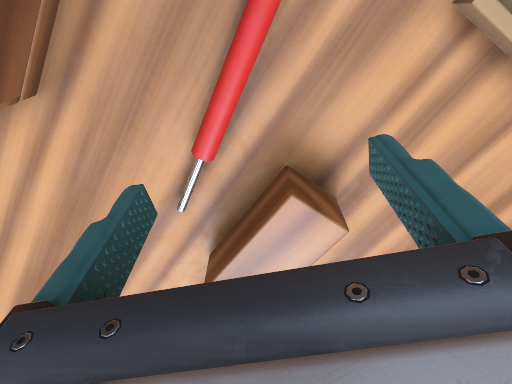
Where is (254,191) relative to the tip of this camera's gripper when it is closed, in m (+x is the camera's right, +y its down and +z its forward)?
(-0.001, 0.006, 0.128)

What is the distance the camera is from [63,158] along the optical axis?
26.3cm

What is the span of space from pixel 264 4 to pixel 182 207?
0.171m

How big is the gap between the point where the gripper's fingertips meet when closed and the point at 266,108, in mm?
106

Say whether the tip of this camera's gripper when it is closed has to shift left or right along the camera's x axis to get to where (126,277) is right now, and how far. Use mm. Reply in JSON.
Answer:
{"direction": "left", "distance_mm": 52}

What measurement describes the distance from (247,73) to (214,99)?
1.18 inches

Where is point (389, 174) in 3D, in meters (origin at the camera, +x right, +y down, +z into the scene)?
(0.052, -0.007, 0.118)

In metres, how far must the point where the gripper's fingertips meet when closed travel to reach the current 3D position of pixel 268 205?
0.100

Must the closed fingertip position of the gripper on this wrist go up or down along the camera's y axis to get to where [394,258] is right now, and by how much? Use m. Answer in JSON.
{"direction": "down", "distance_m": 0.020}

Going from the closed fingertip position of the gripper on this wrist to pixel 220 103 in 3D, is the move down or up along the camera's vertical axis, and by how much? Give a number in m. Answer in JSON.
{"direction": "up", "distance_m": 0.057}

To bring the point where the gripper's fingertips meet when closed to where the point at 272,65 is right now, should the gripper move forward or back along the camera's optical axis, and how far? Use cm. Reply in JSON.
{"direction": "forward", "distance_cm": 7.1}

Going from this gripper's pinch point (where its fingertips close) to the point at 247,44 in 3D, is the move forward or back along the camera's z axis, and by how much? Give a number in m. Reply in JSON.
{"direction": "forward", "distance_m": 0.046}

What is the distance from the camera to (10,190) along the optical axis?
11.03 inches

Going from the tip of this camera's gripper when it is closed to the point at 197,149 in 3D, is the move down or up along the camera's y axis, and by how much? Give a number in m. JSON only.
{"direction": "up", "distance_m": 0.027}

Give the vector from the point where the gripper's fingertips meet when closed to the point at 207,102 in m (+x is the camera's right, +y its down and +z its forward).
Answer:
(-0.037, -0.063, 0.085)

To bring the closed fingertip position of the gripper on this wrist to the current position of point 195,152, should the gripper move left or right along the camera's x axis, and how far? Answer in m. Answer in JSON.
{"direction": "left", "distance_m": 0.047}

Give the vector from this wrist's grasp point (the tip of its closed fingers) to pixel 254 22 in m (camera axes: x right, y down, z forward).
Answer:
(-0.001, -0.100, 0.040)

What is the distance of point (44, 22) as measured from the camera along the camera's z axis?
0.197 metres

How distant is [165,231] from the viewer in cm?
30.5

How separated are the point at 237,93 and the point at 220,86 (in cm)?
1.3
